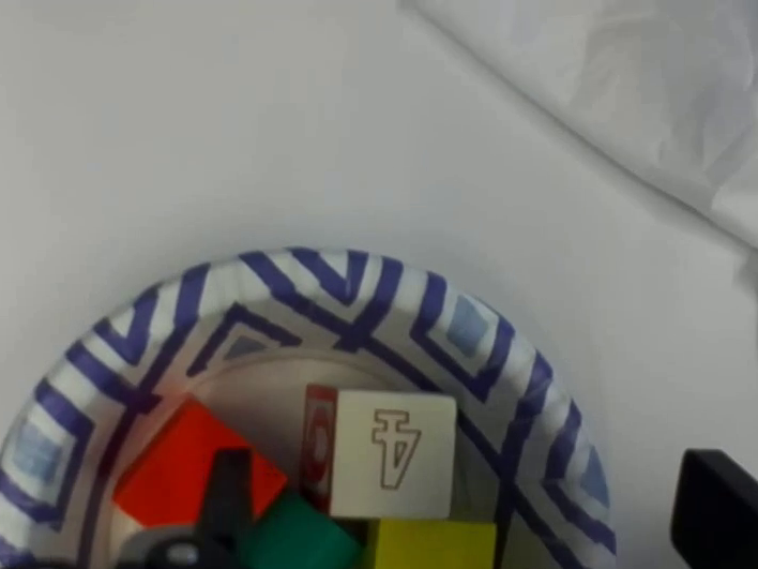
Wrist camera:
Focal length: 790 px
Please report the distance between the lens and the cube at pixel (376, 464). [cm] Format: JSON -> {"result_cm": 20.3}
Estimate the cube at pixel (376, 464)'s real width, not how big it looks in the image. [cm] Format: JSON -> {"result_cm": 4.3}
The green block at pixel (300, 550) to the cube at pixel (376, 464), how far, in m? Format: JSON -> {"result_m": 0.030}
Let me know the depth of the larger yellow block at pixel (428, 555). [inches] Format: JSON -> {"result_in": 8.1}
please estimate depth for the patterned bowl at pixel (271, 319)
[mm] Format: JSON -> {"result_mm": 195}
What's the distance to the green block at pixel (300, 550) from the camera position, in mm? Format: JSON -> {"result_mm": 207}
